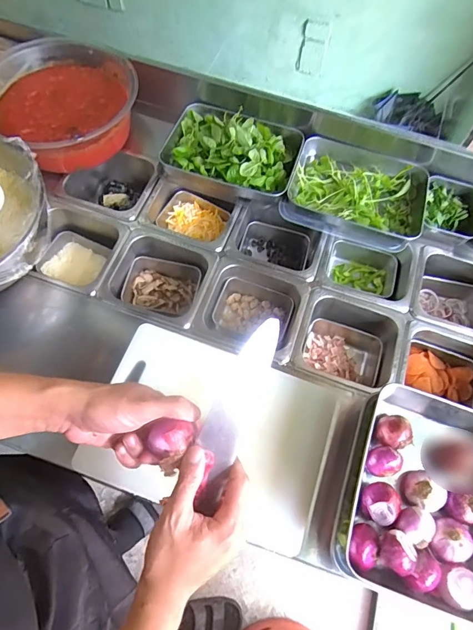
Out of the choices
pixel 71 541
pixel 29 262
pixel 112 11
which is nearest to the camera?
pixel 71 541

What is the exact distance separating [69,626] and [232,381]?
0.363 m

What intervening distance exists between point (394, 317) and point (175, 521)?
0.523m

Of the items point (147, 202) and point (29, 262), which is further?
point (147, 202)

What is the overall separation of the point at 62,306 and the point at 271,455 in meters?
0.437

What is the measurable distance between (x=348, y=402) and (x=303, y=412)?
2.88 inches

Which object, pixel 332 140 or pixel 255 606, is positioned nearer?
pixel 332 140

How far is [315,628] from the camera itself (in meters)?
1.185

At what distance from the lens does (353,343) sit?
774 mm

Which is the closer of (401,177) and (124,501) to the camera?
(401,177)

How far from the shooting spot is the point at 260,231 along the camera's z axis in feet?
2.866

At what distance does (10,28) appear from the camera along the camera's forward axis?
87.9cm

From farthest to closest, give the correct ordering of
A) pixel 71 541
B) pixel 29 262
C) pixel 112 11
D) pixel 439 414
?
pixel 112 11 > pixel 29 262 > pixel 439 414 > pixel 71 541

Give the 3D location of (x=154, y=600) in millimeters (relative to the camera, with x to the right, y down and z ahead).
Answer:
(-73, 254, 355)

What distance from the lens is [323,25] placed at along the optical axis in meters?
1.699

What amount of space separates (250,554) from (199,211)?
1.051m

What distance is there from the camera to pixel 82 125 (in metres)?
0.798

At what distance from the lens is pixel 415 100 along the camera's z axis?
1.860 m

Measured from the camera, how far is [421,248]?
77.1cm

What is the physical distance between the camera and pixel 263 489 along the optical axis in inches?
23.30

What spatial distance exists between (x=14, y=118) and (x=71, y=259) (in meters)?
0.286

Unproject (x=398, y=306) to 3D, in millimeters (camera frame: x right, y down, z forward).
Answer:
(295, -16, 728)

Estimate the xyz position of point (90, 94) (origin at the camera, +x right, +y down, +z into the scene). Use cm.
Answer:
(-29.8, -45.0, 81.6)
